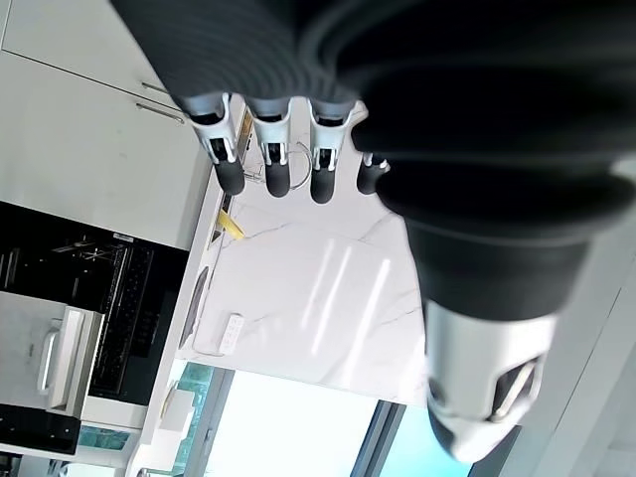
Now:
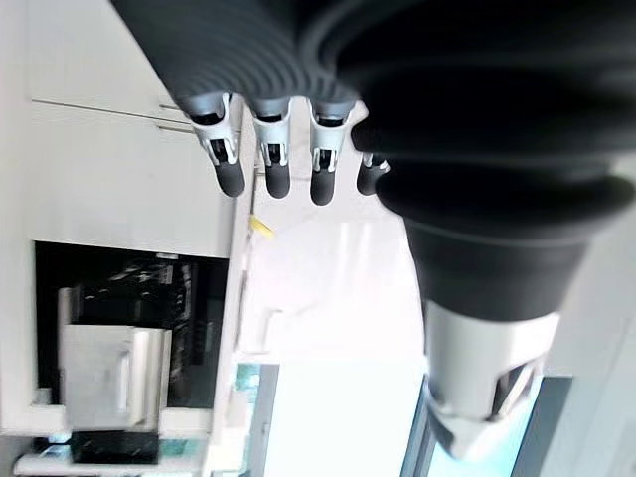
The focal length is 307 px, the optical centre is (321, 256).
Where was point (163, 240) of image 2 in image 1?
[120, 222]
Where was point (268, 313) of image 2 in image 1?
[228, 315]
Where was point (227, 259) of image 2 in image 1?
[187, 252]
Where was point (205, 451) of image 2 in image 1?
[133, 448]
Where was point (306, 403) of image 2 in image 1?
[256, 413]
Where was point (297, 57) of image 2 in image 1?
on the gripper
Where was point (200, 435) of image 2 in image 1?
[130, 431]
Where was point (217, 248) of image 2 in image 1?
[178, 239]
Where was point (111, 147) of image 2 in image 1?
[84, 117]
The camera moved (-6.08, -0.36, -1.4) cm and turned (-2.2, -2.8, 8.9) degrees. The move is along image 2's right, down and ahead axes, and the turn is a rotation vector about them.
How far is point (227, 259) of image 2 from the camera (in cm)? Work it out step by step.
In image 1: (187, 252)
Lens distortion: small
Without the rotation = (187, 252) rotated by (2.2, 2.8, -8.9) degrees = (205, 260)
Shift in x = 205 - 227 = -22 px
Pixels from centre = 205 - 321 = -116 px
Depth = (focal length × move right - pixels from centre × move ahead) / shift = (307 × (-6.08) - (-116) × (-1.4)) / (-22) = (-1866.56 - 162.4) / (-22) = -2028.96 / (-22) = 92.2 cm
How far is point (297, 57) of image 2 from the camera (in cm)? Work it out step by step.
In image 1: it moves with the camera, so can't triangulate
Depth ≈ 6.5 cm
